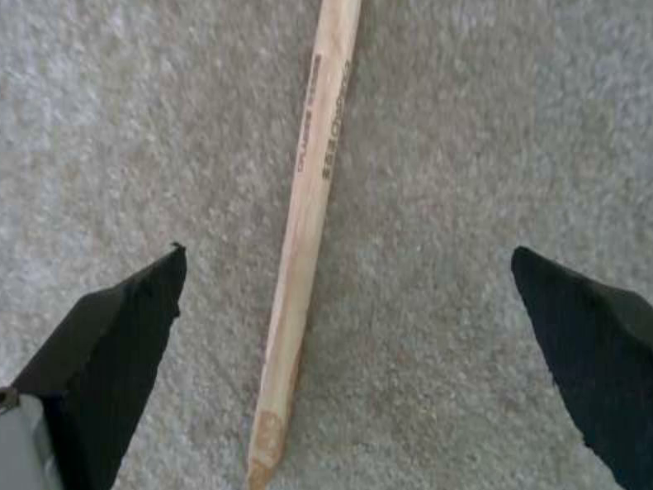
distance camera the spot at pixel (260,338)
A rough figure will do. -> That's 18 centimetres.
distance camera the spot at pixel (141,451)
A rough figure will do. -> It's 20 centimetres away.
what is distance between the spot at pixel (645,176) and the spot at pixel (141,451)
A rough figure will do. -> It's about 23 centimetres.
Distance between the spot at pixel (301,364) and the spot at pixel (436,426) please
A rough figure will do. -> About 6 centimetres, straight-line.
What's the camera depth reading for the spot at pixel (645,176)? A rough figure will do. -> I'd estimate 15 centimetres.
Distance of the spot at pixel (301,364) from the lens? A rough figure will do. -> That's 18 centimetres.
